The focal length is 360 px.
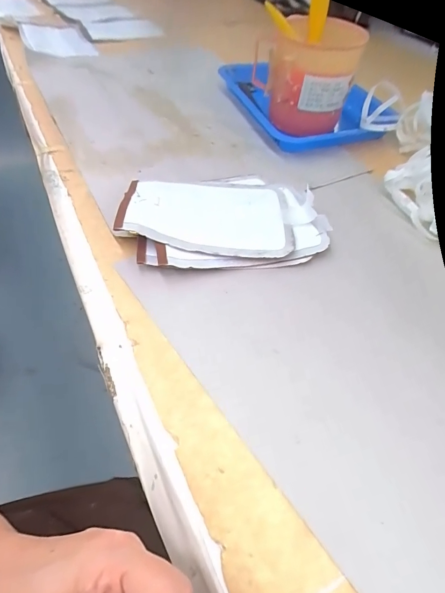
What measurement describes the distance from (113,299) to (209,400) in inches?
5.23

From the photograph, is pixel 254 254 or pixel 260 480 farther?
pixel 254 254

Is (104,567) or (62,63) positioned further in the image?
(62,63)

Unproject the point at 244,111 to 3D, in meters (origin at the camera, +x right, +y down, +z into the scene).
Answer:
(0.035, -0.301, 0.578)

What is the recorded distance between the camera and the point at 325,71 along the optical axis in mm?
475

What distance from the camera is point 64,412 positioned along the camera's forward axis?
1.758 m

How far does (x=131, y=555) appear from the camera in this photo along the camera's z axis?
16.8cm

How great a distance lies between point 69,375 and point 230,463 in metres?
1.700

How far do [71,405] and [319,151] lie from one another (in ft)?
5.574

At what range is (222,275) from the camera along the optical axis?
0.351m

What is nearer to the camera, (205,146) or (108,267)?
(108,267)

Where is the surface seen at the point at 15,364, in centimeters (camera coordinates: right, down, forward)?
(-97.1, 32.2, 167.1)

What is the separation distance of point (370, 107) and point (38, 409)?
1.809 m

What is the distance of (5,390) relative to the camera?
1.620 meters

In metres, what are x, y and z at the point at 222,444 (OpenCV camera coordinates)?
(0.000, 0.108, 0.259)

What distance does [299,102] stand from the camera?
1.610 feet

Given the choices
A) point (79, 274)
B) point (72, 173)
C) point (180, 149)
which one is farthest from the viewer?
point (180, 149)

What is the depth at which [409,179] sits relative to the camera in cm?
42.0

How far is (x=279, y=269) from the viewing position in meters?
0.359

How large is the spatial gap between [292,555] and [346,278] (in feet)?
0.790

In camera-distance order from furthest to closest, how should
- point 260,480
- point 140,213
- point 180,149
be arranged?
point 180,149
point 140,213
point 260,480

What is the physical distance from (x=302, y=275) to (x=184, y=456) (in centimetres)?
20.0

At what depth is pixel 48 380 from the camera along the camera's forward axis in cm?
172.7
